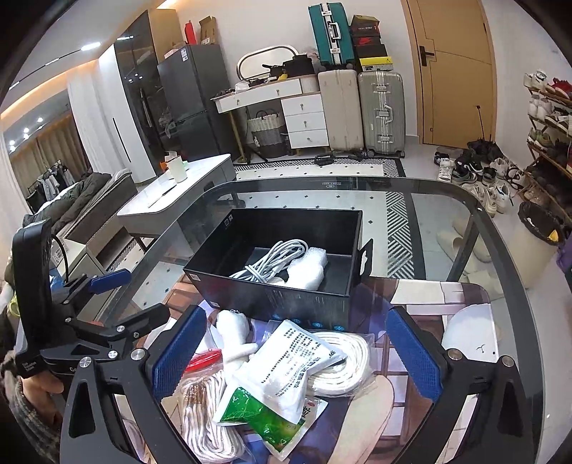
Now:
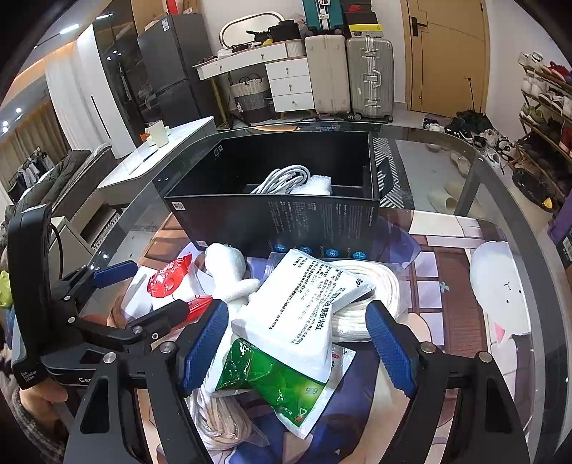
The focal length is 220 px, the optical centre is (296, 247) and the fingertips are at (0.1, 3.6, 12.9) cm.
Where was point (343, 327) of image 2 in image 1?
[316, 386]
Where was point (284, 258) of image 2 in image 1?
[278, 328]
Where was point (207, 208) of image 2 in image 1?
[219, 284]
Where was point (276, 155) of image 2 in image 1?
[279, 227]
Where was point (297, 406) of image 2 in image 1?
[279, 437]
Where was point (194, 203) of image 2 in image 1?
[207, 278]
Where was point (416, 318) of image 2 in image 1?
[383, 380]
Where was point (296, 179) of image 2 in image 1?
[295, 254]
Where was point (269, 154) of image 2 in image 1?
[273, 226]
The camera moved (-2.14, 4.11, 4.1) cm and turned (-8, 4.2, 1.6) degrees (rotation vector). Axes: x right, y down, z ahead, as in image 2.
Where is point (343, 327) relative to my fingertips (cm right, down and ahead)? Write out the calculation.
Same point in image 1: (316, 386)
Lens distortion: significant, but it mostly cancels in the depth
Corrected for the turn = (316, 386) rotated by (8, -4.2, -1.6) degrees = (302, 345)
Parallax in x = 302 − 343 = -41 px
Pixels from centre = 302 − 296 = 6 px
Depth = (focal length × move right − pixels from centre × move ahead) ÷ parallax = (220 × (-2.14) − 6 × 4.1) ÷ (-41) = (-470.8 − 24.6) ÷ (-41) = -495.4 ÷ (-41) = 12.1 cm
Right of the camera ≈ 2.7 cm
Down from the camera ≈ 4.7 cm
From the fingertips = (right, down, depth) − fingertips = (2.7, 4.7, 12.1) − (0.1, 3.6, 12.9) = (2.6, 1.1, -0.8) cm
Is that point where the fingertips would close? maybe
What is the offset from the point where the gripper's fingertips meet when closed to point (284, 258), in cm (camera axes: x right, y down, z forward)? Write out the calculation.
Same point in image 1: (278, 328)
Lens distortion: too large to triangulate
Depth ≈ 16.3 cm
Right of the camera = (x − centre x) × depth ÷ focal length = (284 − 296) × 16.3 ÷ 220 = -0.9 cm
Down from the camera = (y − centre y) × depth ÷ focal length = (258 − 247) × 16.3 ÷ 220 = 0.8 cm
From the fingertips = (right, down, depth) − fingertips = (-0.9, 0.8, 16.3) − (0.1, 3.6, 12.9) = (-1.0, -2.8, 3.4) cm
Is that point where the fingertips would close? no
